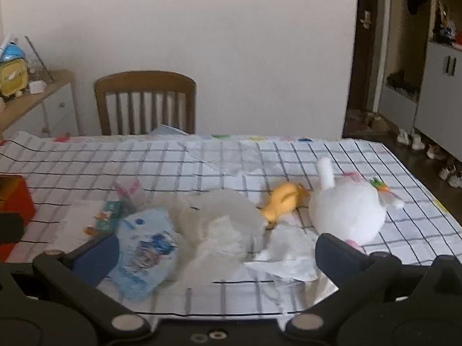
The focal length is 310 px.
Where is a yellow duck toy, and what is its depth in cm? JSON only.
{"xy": [287, 196], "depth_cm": 43.8}
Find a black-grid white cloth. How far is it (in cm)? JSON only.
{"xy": [72, 170], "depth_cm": 54.7}
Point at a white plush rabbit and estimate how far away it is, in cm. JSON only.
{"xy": [349, 209], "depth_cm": 34.8}
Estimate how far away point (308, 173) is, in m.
0.545
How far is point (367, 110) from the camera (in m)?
2.891
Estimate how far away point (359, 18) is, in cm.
260.3
